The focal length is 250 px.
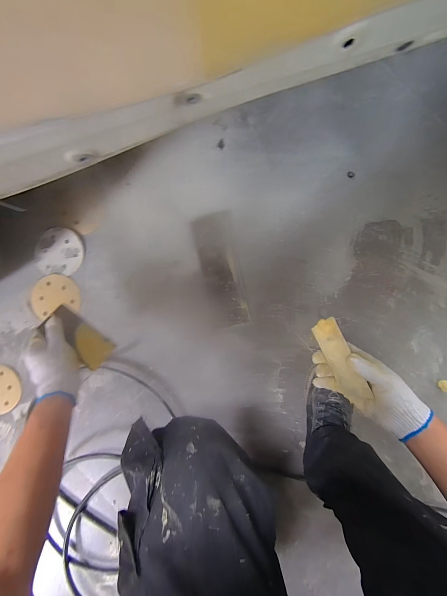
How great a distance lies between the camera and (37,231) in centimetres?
58.5

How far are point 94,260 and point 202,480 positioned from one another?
20.58 inches

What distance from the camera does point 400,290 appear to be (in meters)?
0.587

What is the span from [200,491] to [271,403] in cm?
29.6

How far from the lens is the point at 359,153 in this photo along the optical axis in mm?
607

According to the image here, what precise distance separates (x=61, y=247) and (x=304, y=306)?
60.2 cm

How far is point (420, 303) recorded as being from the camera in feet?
1.924

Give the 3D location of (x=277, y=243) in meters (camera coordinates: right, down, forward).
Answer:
(0.125, -0.127, 0.588)

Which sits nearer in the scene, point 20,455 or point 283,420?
point 20,455

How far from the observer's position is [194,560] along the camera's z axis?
30.3 cm

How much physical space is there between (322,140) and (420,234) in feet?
1.058

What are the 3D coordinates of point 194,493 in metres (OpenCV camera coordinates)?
(-0.037, 0.255, 0.329)

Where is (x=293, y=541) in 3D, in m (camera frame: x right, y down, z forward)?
(0.170, 0.587, 0.609)

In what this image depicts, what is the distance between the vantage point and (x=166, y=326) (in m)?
0.621

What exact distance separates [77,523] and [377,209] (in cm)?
104.6

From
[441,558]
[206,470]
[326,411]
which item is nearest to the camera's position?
[441,558]

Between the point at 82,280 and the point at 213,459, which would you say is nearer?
the point at 213,459

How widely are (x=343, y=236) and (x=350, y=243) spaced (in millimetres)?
23

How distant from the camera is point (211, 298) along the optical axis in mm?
600

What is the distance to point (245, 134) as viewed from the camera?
0.611 metres

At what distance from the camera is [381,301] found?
0.590 m

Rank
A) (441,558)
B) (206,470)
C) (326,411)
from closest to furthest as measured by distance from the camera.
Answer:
(441,558) < (206,470) < (326,411)

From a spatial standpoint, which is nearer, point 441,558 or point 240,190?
point 441,558
